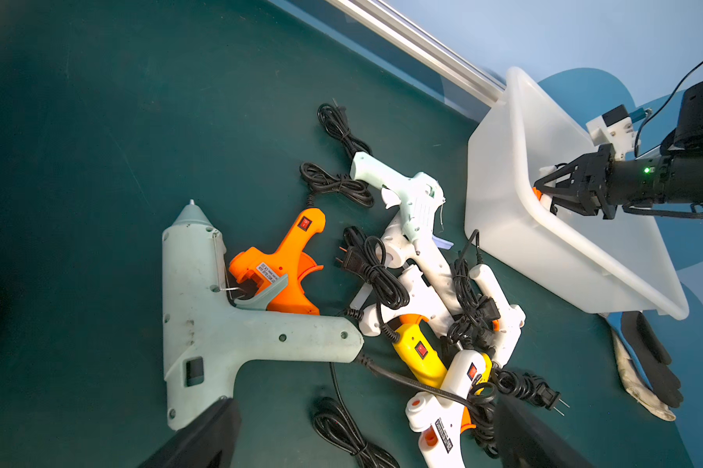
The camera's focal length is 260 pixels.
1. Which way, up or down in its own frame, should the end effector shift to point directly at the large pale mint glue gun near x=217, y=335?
down
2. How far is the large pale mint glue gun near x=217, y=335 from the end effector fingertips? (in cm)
13.7
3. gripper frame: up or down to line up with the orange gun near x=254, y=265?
down
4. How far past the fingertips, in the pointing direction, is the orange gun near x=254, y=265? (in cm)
13.3
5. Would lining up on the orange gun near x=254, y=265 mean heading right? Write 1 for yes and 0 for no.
0
